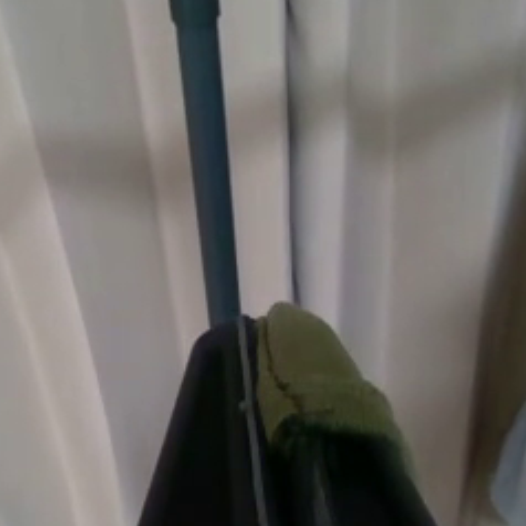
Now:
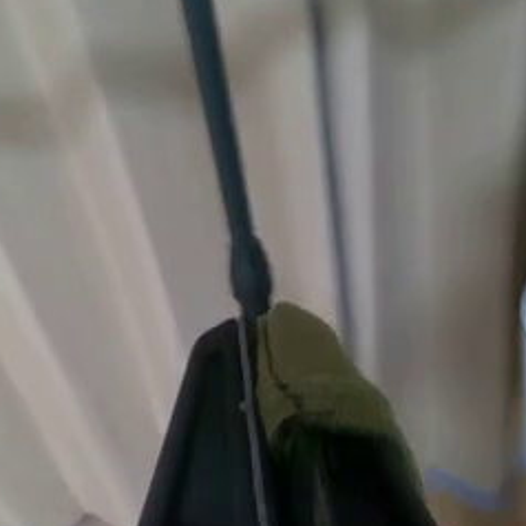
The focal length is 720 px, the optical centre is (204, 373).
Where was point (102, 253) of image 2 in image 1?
[31, 361]
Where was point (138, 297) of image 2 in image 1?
[69, 411]
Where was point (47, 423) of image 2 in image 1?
out of view
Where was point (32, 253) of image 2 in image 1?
out of view
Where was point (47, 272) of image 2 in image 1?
out of view
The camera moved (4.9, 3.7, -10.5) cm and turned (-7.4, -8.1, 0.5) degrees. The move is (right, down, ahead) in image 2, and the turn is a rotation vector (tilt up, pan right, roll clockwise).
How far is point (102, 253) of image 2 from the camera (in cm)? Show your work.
Match in image 1: (31, 361)
Lens distortion: small
Corrected for the turn = (31, 361) rotated by (7.4, 8.1, -0.5) degrees = (134, 270)
Disparity in x = 134 − 102 = 32 px
Pixels from centre = 134 − 204 = -70 px
Depth = (focal length × move right − pixels from centre × move ahead) ÷ disparity = (720 × 4.9 − (-70) × (-10.5)) ÷ 32 = (3528 − 735) ÷ 32 = 2793 ÷ 32 = 87.3 cm
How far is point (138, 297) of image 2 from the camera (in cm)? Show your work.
Match in image 1: (69, 411)
Lens distortion: small
Corrected for the turn = (69, 411) rotated by (7.4, 8.1, -0.5) degrees = (172, 319)
Disparity in x = 172 − 138 = 34 px
Pixels from centre = 172 − 204 = -32 px
Depth = (focal length × move right − pixels from centre × move ahead) ÷ disparity = (720 × 4.9 − (-32) × (-10.5)) ÷ 34 = (3528 − 336) ÷ 34 = 3192 ÷ 34 = 93.9 cm
